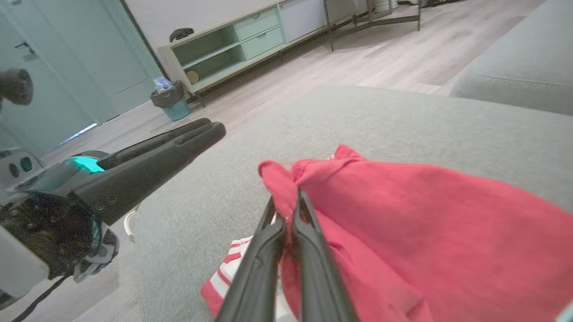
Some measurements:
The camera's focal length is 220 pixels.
In terms of depth, which comes first from the camera: point (151, 113) or point (392, 99)? Reply in plain English.
Point (392, 99) is in front.
In terms of depth, which comes first from the camera: point (358, 93) or point (189, 258)? Reply in plain English.
Point (189, 258) is in front.
In terms of depth, which comes first from the camera: point (370, 139) or point (343, 56)? Reply in plain English.
Point (370, 139) is in front.
What's the distance from my viewpoint to point (44, 124)? Reply in plain English.
Maybe 232.7 centimetres.
